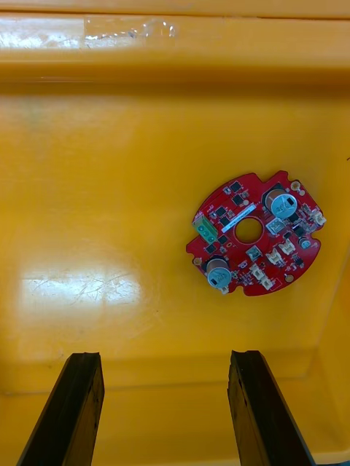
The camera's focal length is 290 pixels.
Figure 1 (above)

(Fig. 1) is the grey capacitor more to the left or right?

right

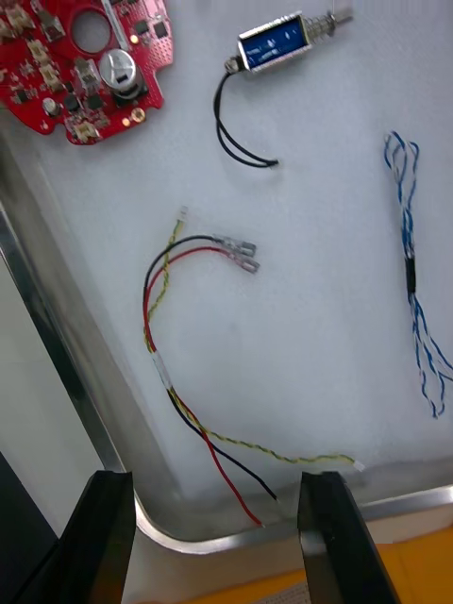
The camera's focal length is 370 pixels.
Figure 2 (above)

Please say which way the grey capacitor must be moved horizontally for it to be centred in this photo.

right

